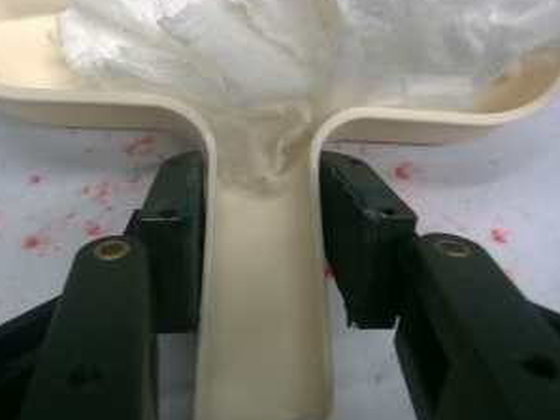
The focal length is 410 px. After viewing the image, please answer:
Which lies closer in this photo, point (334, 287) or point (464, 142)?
point (334, 287)

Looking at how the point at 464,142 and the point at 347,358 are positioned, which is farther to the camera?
the point at 464,142

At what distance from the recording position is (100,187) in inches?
4.13

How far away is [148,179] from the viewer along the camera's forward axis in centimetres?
10.6

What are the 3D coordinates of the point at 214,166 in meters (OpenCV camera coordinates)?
(-0.015, -0.010, 0.089)

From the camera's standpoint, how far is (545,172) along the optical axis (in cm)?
13.2

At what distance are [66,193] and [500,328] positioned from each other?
3.89 inches

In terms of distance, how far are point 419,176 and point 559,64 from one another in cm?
4.2

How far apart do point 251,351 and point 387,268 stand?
3.7cm

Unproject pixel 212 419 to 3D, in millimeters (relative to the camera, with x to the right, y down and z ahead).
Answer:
(-15, 46, 87)

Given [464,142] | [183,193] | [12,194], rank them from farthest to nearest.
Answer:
[464,142]
[12,194]
[183,193]

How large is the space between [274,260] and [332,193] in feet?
0.077

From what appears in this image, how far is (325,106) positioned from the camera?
0.100 m

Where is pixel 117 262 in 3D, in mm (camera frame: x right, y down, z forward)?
(-27, 9, 65)

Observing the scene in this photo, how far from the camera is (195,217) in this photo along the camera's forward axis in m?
0.076

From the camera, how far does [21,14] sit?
10.3cm

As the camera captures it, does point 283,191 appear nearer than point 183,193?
No

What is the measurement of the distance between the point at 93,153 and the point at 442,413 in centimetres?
9.8

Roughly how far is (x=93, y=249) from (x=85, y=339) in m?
0.021

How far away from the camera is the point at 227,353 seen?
91 millimetres

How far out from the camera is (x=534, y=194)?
13.0 cm

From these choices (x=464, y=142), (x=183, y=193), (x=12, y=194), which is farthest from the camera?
(x=464, y=142)

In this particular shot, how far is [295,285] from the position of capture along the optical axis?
9.8cm
